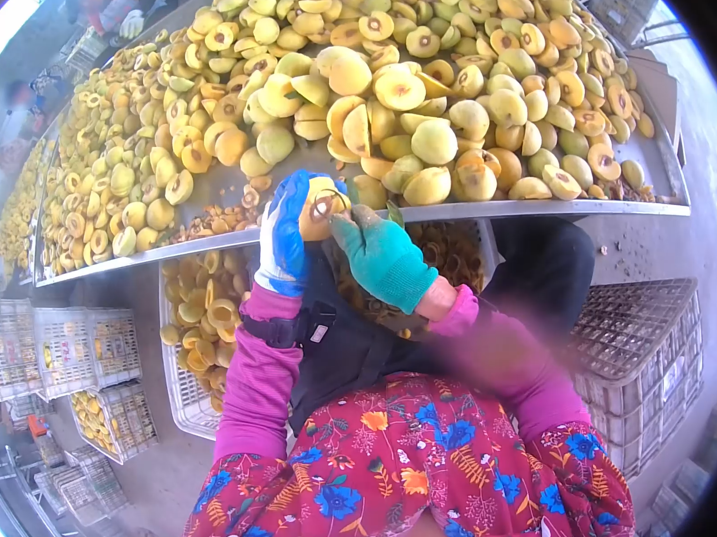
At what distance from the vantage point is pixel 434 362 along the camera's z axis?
0.407 metres

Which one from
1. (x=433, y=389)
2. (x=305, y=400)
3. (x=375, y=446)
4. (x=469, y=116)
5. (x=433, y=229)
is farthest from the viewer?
(x=433, y=229)

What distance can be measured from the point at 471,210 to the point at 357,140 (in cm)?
17.8

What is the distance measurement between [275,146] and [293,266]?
0.845 feet

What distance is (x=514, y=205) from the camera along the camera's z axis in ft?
1.106

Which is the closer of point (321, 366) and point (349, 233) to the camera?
point (349, 233)

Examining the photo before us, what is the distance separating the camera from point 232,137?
437 mm

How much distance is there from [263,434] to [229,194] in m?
0.407

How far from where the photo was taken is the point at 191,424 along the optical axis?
60.4cm

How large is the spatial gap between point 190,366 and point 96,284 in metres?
1.058

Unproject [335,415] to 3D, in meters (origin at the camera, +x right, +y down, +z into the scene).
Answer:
(-0.022, 0.161, 0.276)

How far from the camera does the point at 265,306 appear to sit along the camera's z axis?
0.282 m

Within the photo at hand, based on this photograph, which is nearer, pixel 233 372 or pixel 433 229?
pixel 233 372

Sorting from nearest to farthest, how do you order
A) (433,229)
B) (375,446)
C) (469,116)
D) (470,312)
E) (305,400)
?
(375,446) < (470,312) < (469,116) < (305,400) < (433,229)

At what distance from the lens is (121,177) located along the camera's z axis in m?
0.450

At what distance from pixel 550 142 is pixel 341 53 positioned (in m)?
0.369

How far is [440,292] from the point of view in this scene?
25.8cm

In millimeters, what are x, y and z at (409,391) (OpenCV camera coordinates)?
(59, 137, 288)

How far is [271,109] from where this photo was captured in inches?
14.99

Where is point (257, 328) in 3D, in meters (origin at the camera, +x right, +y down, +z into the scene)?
(-0.112, 0.067, 0.291)

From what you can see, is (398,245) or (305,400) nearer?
(398,245)

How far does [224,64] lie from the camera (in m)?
0.444

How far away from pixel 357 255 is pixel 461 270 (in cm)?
38.6
